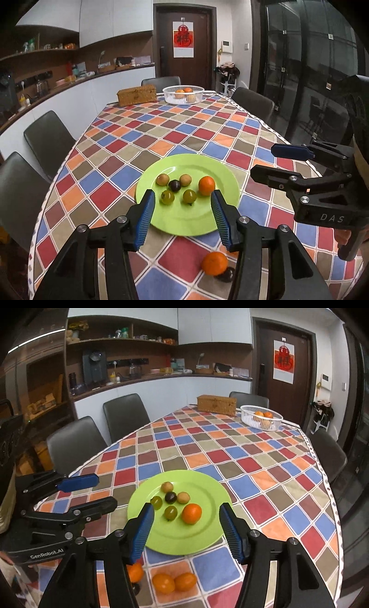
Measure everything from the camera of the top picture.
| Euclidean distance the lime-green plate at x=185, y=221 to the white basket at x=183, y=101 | 0.71 m. |
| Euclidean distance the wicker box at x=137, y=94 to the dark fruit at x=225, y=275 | 0.94 m. |
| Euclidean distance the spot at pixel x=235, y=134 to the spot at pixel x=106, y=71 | 1.95 m. |
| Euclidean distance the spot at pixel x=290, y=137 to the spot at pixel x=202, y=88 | 1.16 m. |
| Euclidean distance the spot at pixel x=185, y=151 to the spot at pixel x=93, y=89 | 1.86 m. |
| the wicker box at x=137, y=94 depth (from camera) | 0.81 m. |
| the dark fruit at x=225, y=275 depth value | 0.15 m. |
